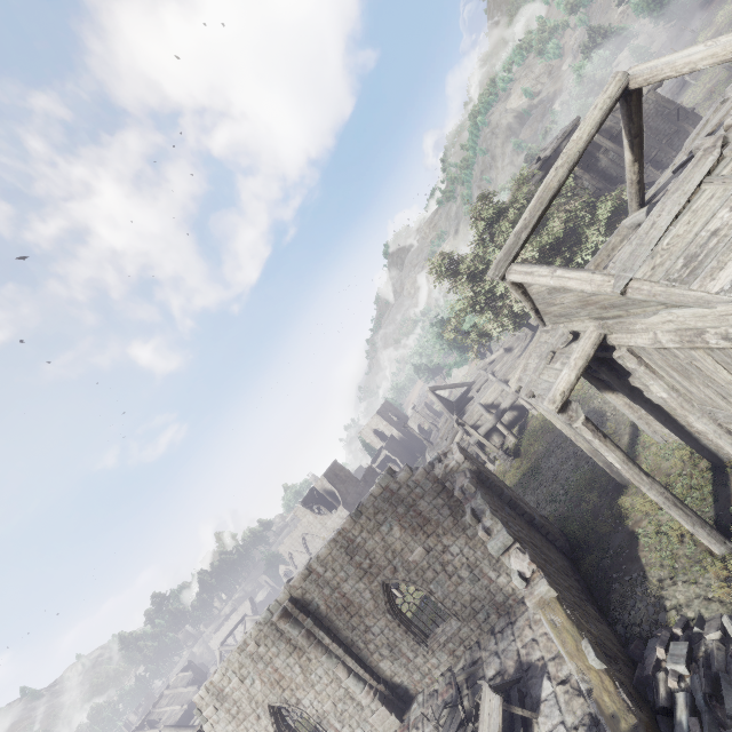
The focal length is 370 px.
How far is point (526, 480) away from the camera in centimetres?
2072

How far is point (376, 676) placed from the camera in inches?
608

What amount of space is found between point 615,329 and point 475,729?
12386 millimetres

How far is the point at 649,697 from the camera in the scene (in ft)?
25.6

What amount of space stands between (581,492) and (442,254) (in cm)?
1459

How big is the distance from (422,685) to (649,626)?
1004 cm

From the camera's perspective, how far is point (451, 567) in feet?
47.6

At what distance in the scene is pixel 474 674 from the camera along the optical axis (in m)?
13.4

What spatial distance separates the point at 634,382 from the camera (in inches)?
401

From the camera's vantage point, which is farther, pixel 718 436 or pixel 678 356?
pixel 718 436

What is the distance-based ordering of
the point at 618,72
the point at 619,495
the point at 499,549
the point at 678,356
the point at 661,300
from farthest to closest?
1. the point at 619,495
2. the point at 499,549
3. the point at 618,72
4. the point at 678,356
5. the point at 661,300

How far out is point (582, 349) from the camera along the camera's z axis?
30.0 ft

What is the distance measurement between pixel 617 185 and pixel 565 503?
21092 millimetres

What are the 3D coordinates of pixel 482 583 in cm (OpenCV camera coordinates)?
(454, 852, 1431)

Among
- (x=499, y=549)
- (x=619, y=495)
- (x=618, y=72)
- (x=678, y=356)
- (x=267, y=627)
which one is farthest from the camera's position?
(x=267, y=627)

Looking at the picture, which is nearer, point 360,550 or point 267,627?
point 360,550

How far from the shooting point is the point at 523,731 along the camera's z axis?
10031 mm

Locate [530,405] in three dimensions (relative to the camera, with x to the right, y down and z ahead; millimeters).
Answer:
(11036, 2653, 24609)

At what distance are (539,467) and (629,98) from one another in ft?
56.4

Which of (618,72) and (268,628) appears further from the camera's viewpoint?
(268,628)

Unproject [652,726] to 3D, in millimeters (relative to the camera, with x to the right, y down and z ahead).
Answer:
(5474, 6894, 6992)

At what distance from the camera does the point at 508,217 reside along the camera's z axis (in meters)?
19.3

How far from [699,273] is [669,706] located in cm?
835
